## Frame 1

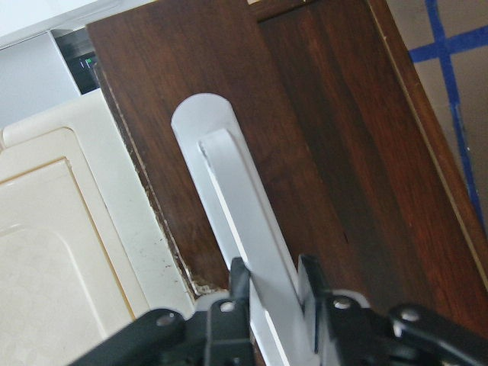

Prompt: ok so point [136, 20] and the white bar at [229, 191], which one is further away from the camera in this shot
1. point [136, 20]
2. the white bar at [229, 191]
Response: 1.

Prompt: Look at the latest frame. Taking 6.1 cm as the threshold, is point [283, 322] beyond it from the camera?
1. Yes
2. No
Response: 1.

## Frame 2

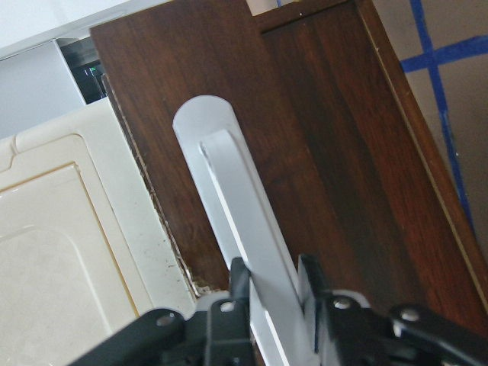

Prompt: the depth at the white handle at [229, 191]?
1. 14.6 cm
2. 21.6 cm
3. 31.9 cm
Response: 1.

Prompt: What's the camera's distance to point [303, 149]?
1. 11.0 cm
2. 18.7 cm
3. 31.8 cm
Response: 2.

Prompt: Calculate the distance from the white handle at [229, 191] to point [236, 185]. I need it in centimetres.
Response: 0.4 cm

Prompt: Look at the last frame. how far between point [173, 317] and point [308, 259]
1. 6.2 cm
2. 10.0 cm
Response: 1.

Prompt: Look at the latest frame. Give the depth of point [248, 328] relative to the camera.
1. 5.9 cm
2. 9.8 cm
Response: 2.

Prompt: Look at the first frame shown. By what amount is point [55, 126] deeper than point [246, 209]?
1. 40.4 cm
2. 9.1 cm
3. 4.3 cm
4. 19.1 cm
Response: 2.

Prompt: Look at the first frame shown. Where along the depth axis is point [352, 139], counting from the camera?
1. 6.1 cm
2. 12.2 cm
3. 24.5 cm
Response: 3.

